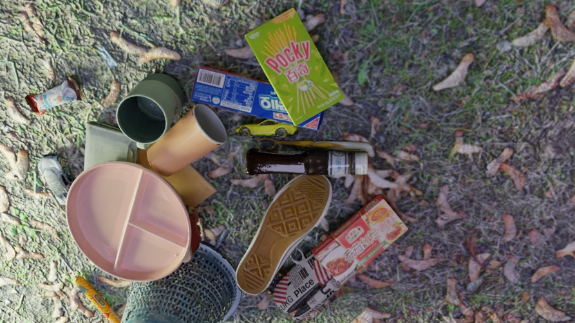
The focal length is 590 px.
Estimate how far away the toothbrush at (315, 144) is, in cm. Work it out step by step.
Opposite edges: (258, 143), (372, 147)
True size parallel to the image plane ≈ 19.0 cm
Size in the image = √((372 − 258)² + (147 − 143)²) = 114 px
Distance from the camera = focal length × true size / size in the image = 590 × 19.0 / 114 = 98.3 cm
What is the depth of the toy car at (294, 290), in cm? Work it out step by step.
Opposite edges: (316, 268), (278, 306)
True size parallel to the image plane ≈ 10.3 cm
Size in the image = √((316 − 278)² + (306 − 268)²) = 54 px
Distance from the camera = focal length × true size / size in the image = 590 × 10.3 / 54 = 112.5 cm
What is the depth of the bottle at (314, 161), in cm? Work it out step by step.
Opposite edges: (246, 161), (368, 164)
True size parallel to the image plane ≈ 19.9 cm
Size in the image = √((368 − 246)² + (164 − 161)²) = 122 px
Distance from the camera = focal length × true size / size in the image = 590 × 19.9 / 122 = 96.2 cm
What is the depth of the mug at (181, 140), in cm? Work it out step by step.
Opposite edges: (153, 171), (216, 115)
True size parallel to the image plane ≈ 14.0 cm
Size in the image = √((216 − 153)² + (171 − 115)²) = 84 px
Distance from the camera = focal length × true size / size in the image = 590 × 14.0 / 84 = 98.3 cm
